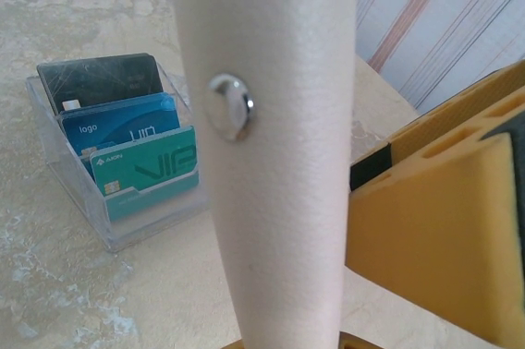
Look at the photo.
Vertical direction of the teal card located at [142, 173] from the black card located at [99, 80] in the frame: down
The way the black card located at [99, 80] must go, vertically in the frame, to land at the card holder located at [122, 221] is down.
